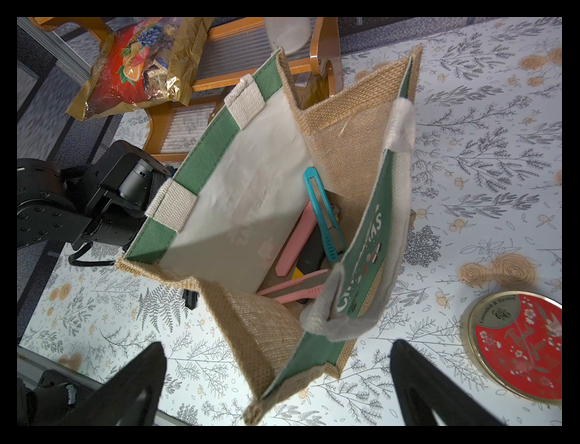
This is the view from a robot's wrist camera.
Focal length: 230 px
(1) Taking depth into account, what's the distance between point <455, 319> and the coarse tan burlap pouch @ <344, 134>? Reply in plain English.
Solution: A straight line from point <455, 319> to the coarse tan burlap pouch @ <344, 134> would be 10.4 inches long.
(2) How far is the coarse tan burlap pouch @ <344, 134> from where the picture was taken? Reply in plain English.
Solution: The camera sees the coarse tan burlap pouch @ <344, 134> at a depth of 9.1 inches.
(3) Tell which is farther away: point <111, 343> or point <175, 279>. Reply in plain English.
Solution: Between point <111, 343> and point <175, 279>, the greater distance from the camera belongs to point <111, 343>.
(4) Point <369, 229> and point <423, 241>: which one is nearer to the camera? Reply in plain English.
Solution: Of point <369, 229> and point <423, 241>, the one in front from the camera's view is point <369, 229>.
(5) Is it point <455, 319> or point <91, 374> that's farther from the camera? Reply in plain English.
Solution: Between point <455, 319> and point <91, 374>, the greater distance from the camera belongs to point <91, 374>.
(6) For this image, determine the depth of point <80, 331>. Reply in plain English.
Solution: The photo places point <80, 331> at a depth of 18.4 inches.
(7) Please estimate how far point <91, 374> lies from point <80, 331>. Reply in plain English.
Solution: Point <91, 374> and point <80, 331> are 3.9 inches apart.
